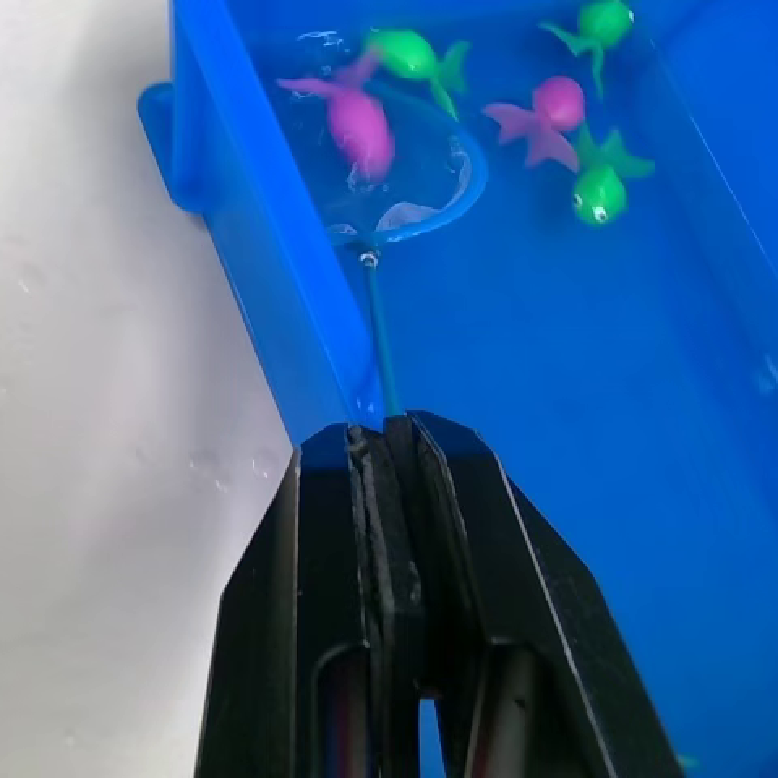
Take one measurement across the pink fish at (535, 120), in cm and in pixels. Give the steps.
Physical size ≈ 3.1 cm
Edge pixels: (487, 116), (579, 125)
Apparent size = √((579 - 487)² + (125 - 116)²) = 92 px
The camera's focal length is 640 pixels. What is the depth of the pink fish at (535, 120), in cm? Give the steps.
Distance from the camera = focal length × physical size / apparent size = 640 × 3.1 / 92 = 21.6 cm
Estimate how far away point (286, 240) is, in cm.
11.6
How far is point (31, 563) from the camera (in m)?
0.159
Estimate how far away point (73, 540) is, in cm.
16.2
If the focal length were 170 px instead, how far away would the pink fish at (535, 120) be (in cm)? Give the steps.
Distance from the camera = focal length × physical size / apparent size = 170 × 3.1 / 92 = 5.7 cm
